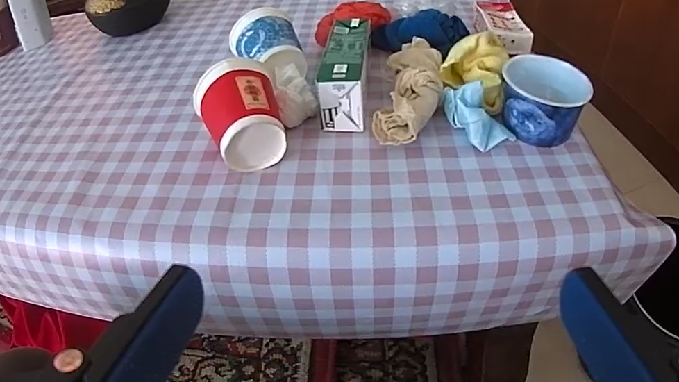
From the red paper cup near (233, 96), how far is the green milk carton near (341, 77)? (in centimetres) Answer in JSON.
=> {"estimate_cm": 8.9}
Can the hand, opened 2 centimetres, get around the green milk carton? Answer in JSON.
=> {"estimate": false}
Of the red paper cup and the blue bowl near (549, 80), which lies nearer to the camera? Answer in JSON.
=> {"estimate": "red paper cup"}
